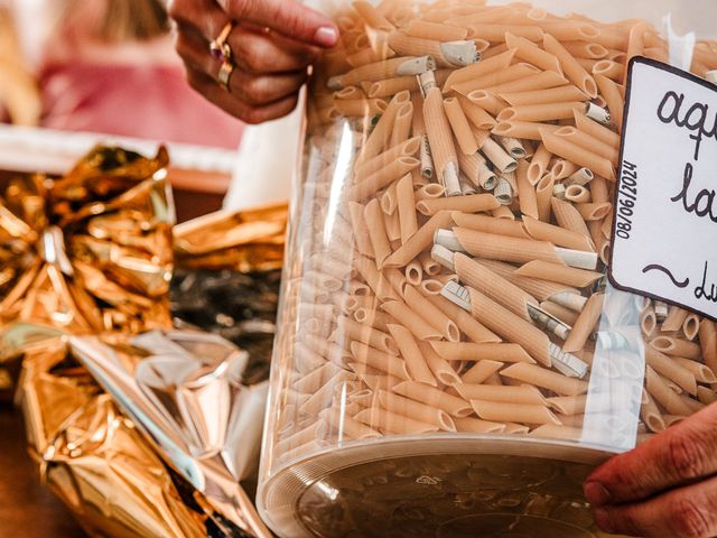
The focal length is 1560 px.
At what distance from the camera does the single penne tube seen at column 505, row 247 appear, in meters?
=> 0.700
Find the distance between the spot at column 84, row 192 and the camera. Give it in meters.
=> 1.016
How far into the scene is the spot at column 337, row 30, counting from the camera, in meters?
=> 0.775
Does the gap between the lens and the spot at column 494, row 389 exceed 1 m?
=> No
